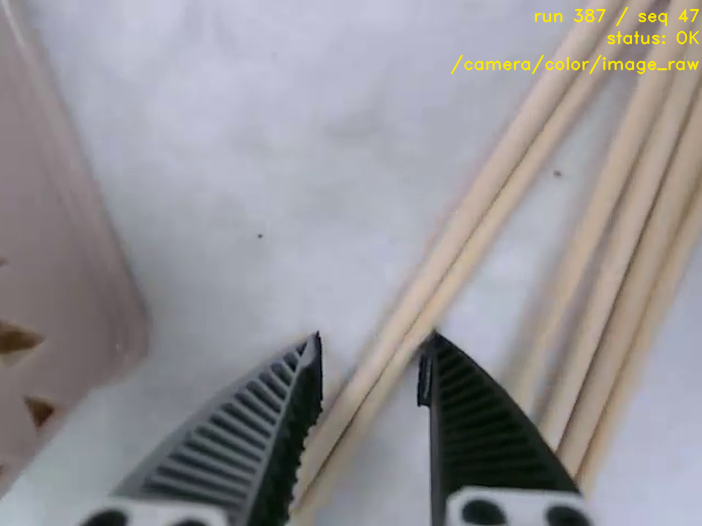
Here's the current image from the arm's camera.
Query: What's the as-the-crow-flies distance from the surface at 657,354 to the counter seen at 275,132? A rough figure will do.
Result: Around 4 in, point to point.
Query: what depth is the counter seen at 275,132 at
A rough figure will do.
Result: 4 in, roughly.
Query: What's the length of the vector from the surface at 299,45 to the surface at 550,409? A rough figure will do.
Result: About 4 in.
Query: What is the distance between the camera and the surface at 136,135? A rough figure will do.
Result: About 4 in from the camera.
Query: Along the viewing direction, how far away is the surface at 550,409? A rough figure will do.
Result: I'd estimate 5 in.
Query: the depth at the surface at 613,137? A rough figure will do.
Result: Approximately 4 in.
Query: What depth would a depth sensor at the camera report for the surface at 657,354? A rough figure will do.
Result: 5 in or so.
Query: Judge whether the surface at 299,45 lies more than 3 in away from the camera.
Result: yes
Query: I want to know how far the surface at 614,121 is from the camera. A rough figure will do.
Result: Close to 4 in.
